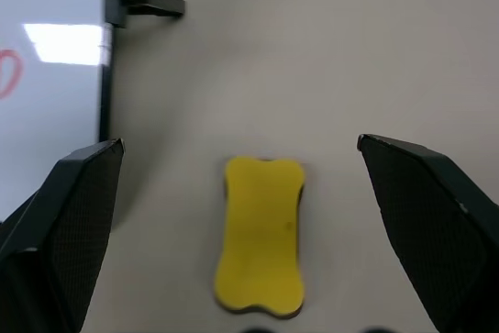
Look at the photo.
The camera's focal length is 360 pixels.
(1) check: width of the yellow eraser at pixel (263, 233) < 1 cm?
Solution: no
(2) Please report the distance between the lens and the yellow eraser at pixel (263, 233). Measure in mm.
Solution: about 175 mm
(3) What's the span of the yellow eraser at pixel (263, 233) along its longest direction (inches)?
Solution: about 2.8 in
